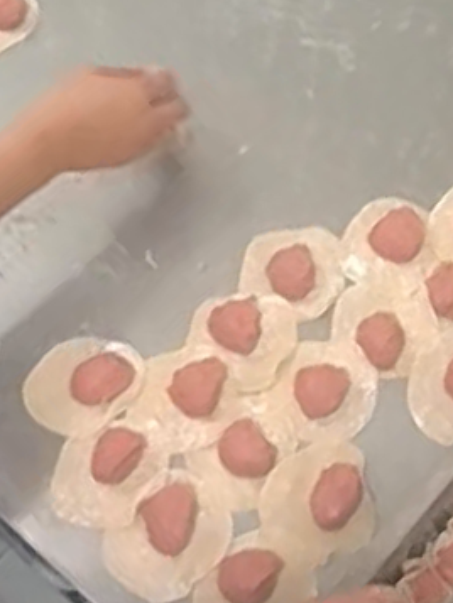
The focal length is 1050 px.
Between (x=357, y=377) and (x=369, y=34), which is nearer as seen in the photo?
(x=357, y=377)

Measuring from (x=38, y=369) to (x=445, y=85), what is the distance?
40.4cm

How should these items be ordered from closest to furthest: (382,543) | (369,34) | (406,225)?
(382,543) < (406,225) < (369,34)

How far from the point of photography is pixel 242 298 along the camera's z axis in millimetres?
775

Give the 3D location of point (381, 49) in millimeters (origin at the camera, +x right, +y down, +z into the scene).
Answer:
(133, -216, 901)

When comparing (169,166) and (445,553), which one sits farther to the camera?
(169,166)

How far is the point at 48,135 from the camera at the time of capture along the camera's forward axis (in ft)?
2.342

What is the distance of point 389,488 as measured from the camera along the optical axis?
698 millimetres

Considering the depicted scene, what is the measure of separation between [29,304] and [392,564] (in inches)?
13.61

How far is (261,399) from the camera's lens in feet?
2.425

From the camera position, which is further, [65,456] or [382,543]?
[65,456]

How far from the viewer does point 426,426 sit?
718mm

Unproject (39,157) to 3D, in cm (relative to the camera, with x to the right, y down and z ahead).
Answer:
(-12.4, -9.6, 71.6)

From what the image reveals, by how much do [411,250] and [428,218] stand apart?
3.7 cm

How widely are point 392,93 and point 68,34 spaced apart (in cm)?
29.5

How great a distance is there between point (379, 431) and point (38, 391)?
246 mm

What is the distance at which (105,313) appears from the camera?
78.8 cm

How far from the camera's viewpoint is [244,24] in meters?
0.932

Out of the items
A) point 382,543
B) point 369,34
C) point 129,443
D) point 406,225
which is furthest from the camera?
point 369,34

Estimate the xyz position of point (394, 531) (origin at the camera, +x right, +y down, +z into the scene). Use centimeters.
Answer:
(10.4, 14.2, 63.9)

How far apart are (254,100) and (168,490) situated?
0.353 m

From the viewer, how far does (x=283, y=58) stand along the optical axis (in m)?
0.910

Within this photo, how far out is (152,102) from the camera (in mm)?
777
